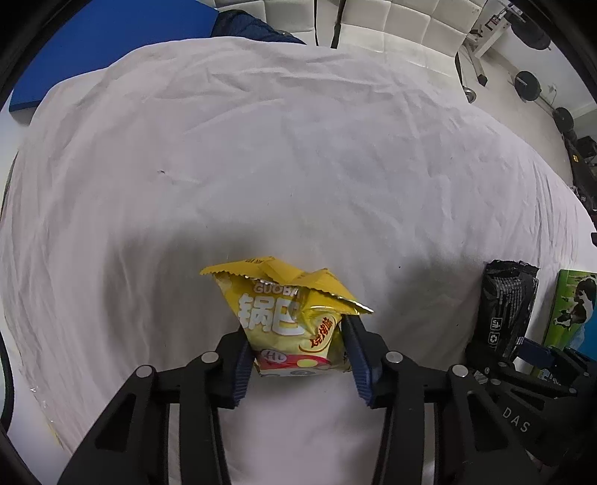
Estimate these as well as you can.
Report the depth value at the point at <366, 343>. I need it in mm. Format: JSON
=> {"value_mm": 83}
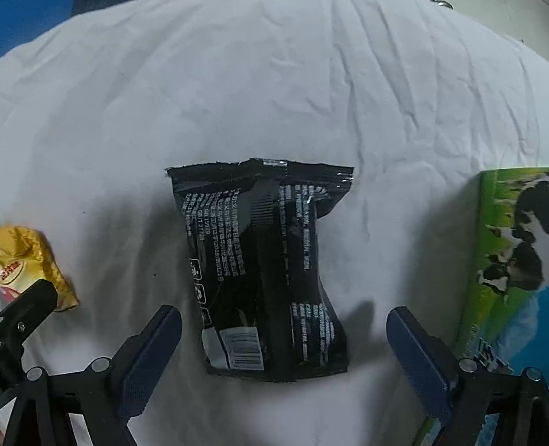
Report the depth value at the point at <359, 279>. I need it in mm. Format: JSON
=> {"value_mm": 128}
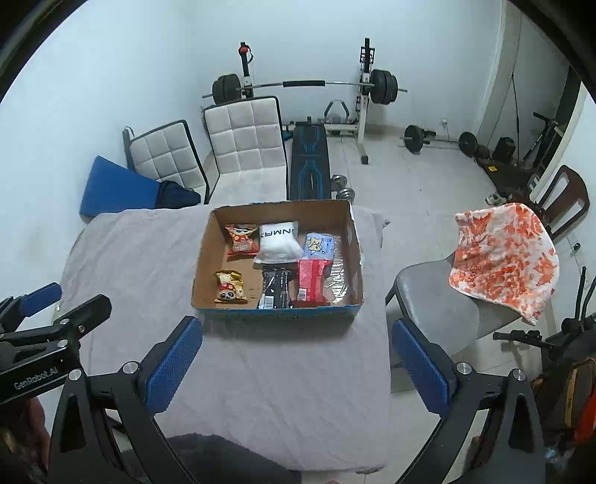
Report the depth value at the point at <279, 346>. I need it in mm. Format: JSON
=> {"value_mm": 459}
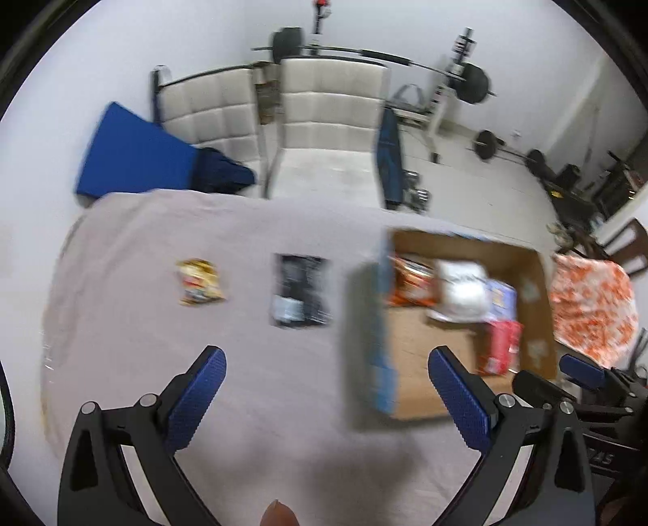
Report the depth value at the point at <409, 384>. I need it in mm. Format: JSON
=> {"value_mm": 352}
